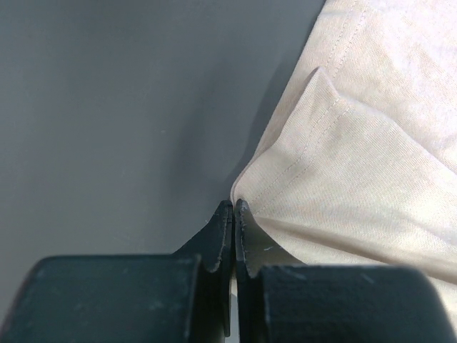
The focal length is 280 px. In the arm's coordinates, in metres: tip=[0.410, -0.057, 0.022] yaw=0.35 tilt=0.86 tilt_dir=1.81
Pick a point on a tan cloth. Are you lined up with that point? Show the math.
Tan cloth: at (348, 181)
Spot straight below the gripper: (233, 207)
Gap right in the picture ≈ 0.061 m
Gap up in the picture ≈ 0.014 m
Picture right, in the arm's axes = (cos(yaw), sin(yaw)) = (cos(0.35), sin(0.35)) = (0.939, 0.343)
Picture up, in the arm's axes = (-sin(yaw), cos(yaw)) = (-0.343, 0.939)
Move = gap right × picture right + gap up × picture up = 0.061 × (0.939, 0.343) + 0.014 × (-0.343, 0.939) = (0.052, 0.034) m
Target = tip + move = (0.410, -0.057) + (0.052, 0.034) = (0.462, -0.023) m
Distance to move = √(0.052² + 0.034²) = 0.062 m
Lined up (within 0.02 m)? 0.062 ≥ 0.02, so no
